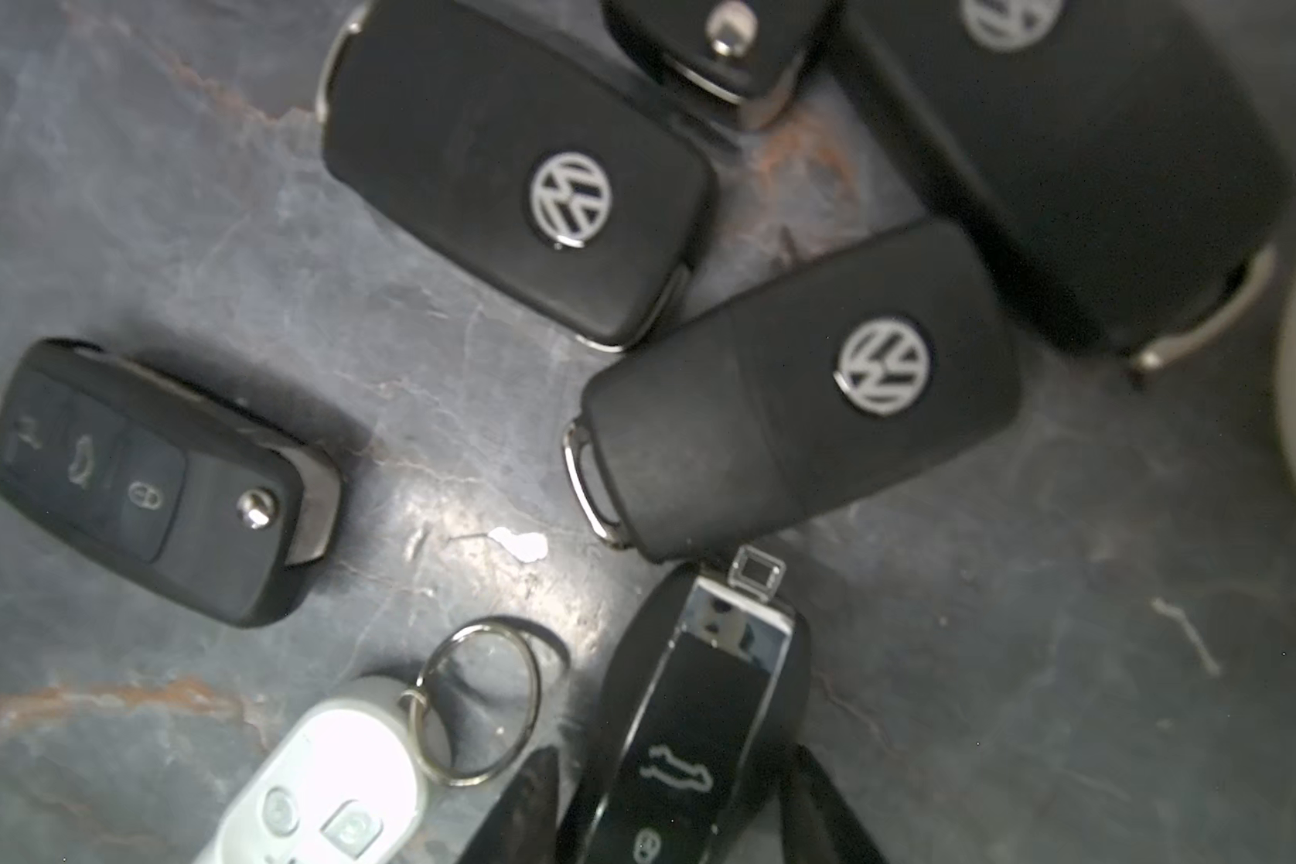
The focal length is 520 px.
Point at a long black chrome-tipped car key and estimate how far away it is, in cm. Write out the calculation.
Location: (848, 375)
Edges: (575, 491), (999, 311)
Size in the image = √((999 - 575)² + (491 - 311)²) = 461 px
True size ≈ 7.1 cm
Distance from the camera = focal length · true size / size in the image = 520 · 7.1 / 461 = 8.0 cm
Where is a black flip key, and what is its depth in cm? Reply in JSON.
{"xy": [162, 481], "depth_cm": 9.1}
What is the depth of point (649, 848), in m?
0.08
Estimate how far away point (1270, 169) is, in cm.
6.7
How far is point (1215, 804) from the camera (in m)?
0.09
